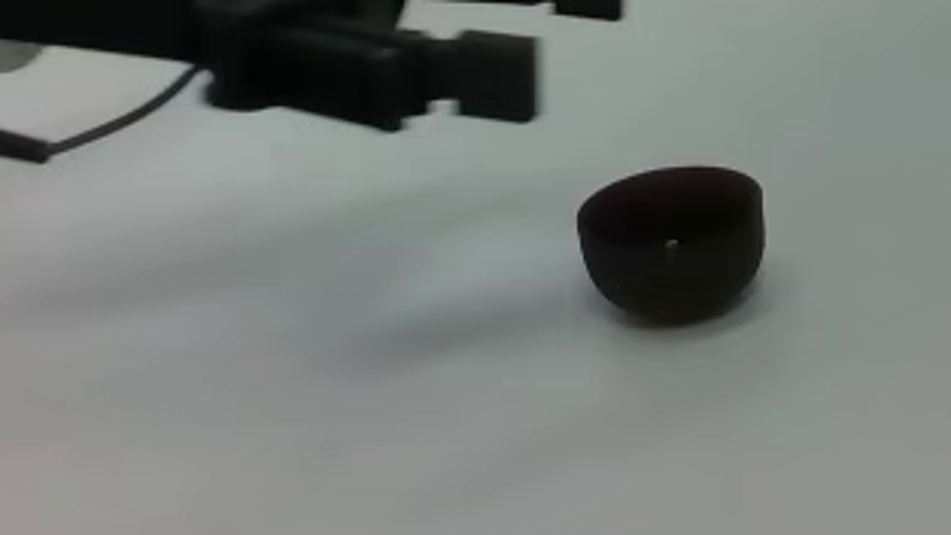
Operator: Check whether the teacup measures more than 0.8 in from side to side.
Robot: yes
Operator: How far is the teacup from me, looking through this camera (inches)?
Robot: 20.0 in
